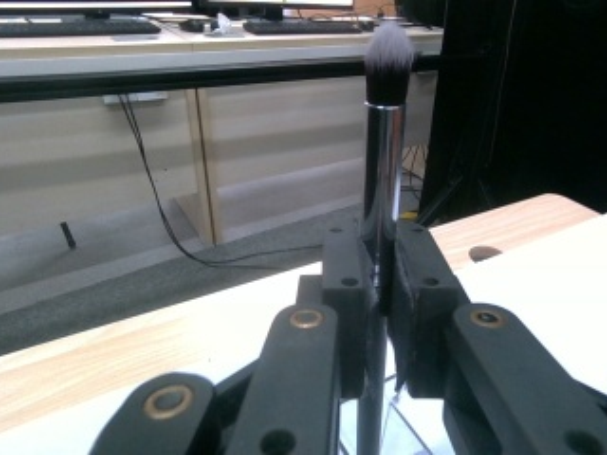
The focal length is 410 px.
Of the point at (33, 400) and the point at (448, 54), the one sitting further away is the point at (448, 54).
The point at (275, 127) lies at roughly 1519 millimetres from the camera.
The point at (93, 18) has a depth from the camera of 1422 millimetres.
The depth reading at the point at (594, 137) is 1066 millimetres.
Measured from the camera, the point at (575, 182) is 1154 millimetres away.
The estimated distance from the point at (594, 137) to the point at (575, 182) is 145 millimetres.
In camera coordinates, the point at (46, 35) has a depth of 1197 millimetres.
